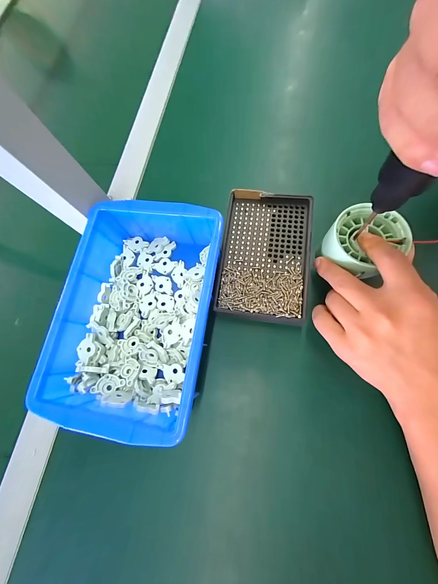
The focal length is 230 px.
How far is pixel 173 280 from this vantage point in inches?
10.04

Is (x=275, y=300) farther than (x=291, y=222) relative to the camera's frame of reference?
No

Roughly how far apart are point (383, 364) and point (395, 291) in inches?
2.11

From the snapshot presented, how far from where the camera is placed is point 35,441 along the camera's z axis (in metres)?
0.231

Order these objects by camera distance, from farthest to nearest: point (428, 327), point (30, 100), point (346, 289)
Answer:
point (30, 100) > point (346, 289) > point (428, 327)

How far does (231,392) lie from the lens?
0.742ft

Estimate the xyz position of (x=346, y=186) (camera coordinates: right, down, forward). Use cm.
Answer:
(27.8, -23.0, 50.0)

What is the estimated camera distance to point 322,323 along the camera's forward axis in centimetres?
19.6

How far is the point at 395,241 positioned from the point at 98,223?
0.928ft

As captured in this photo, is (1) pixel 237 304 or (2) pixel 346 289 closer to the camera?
(2) pixel 346 289

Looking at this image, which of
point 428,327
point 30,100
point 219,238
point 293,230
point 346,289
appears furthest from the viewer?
point 30,100

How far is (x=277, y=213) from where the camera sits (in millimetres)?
257

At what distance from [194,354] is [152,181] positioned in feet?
1.505

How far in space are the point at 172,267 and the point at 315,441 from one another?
226 mm

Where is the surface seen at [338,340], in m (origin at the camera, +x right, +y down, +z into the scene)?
(0.097, 0.039, 0.185)

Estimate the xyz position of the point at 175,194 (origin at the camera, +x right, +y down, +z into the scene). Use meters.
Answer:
(-0.101, -0.227, 0.532)

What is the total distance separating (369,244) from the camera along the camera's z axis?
0.196 meters

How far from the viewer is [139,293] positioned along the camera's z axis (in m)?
0.253

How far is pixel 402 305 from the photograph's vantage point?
0.520 ft

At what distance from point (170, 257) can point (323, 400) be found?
21.9 cm

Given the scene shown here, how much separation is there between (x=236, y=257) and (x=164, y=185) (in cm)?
36.7

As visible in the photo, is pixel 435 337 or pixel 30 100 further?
pixel 30 100

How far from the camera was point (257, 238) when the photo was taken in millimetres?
251
